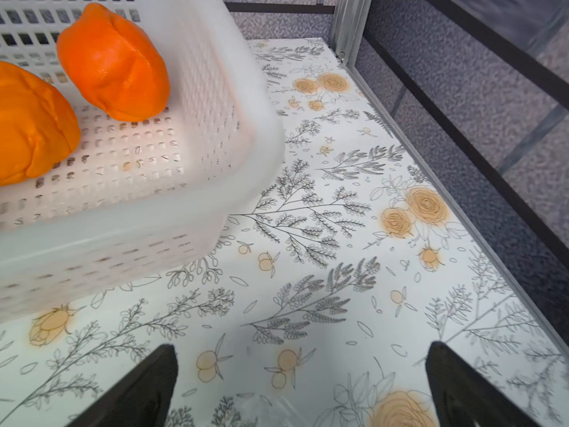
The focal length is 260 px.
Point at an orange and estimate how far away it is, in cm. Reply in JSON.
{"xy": [113, 63], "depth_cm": 19.1}
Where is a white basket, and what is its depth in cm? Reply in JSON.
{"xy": [133, 189], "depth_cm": 20.2}
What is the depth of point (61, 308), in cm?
15.4
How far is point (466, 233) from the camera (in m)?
0.229
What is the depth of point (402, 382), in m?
0.158
